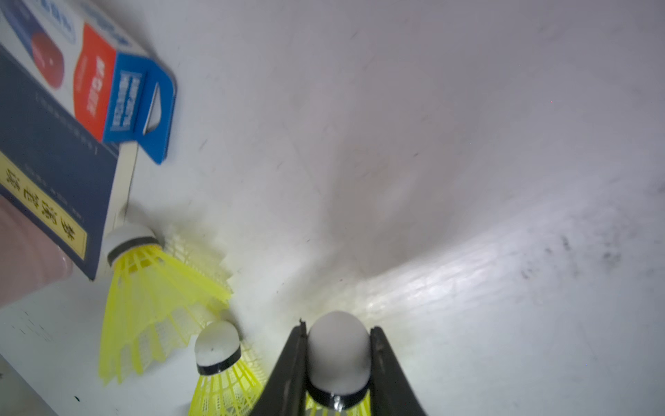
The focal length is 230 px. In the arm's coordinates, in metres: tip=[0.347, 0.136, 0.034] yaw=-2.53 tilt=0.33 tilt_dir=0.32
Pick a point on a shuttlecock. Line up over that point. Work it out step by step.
Shuttlecock: pixel (338, 360)
Spot straight below the gripper: (353, 289)
Error right in the picture ≈ 0.007 m, after correcting for the viewing angle (in raw pixels, the point is left of the landing spot)
Error up in the picture ≈ 0.011 m, after correcting for the viewing angle (in raw pixels, the point is below the landing spot)
Picture right, in the arm's axes = (cos(yaw), sin(yaw)) = (cos(-2.53), sin(-2.53)) = (-0.819, -0.574)
Picture up, in the arm's axes = (-sin(yaw), cos(yaw)) = (0.574, -0.819)
Move = error right × picture right + error up × picture up = 0.007 × (-0.819, -0.574) + 0.011 × (0.574, -0.819) = (0.001, -0.013) m
Target = tip + move = (0.347, 0.136) + (0.001, -0.013) = (0.348, 0.123) m
Length of the move = √(0.001² + (-0.013)²) = 0.013 m
Lined up already (within 0.02 m)? 0.013 < 0.02, so yes
